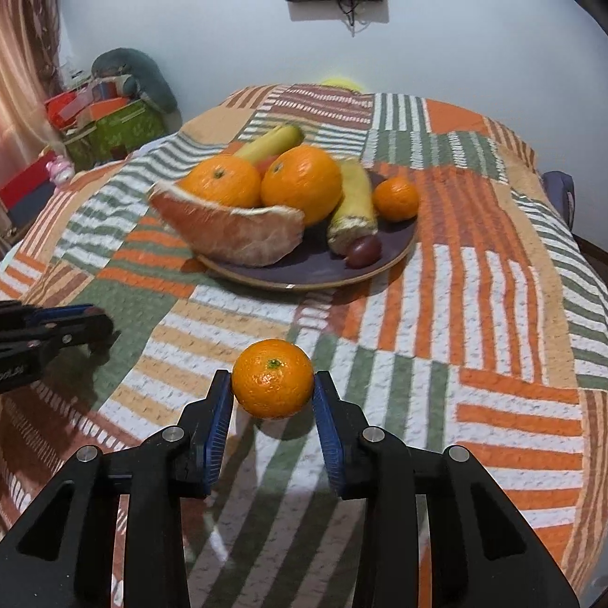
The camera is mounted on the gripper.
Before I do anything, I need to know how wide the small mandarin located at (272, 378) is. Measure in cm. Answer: 3.2 centimeters.
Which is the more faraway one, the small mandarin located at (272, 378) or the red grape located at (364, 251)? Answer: The red grape.
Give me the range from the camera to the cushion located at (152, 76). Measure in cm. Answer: 103.7 centimeters.
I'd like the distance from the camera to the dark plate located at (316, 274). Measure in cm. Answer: 18.5 centimeters.
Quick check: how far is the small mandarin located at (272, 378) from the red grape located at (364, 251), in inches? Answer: 4.5 inches.
